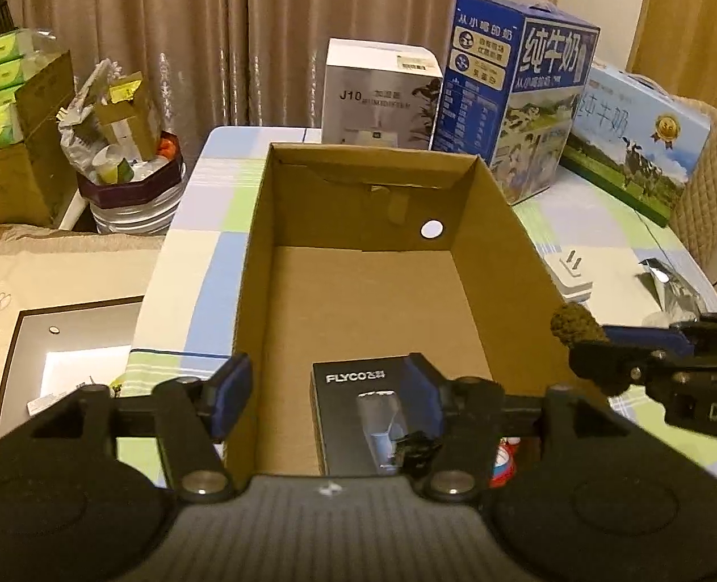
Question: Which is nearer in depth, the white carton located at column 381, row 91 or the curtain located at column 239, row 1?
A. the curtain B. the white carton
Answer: B

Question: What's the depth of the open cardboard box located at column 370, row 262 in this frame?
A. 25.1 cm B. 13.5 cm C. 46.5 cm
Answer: C

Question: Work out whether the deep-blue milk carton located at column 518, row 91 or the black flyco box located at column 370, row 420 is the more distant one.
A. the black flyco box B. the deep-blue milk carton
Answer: B

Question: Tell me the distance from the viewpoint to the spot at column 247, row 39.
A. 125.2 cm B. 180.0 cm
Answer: A

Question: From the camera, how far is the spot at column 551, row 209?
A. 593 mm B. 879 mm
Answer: A

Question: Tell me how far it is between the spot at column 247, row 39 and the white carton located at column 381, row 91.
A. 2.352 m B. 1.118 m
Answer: B

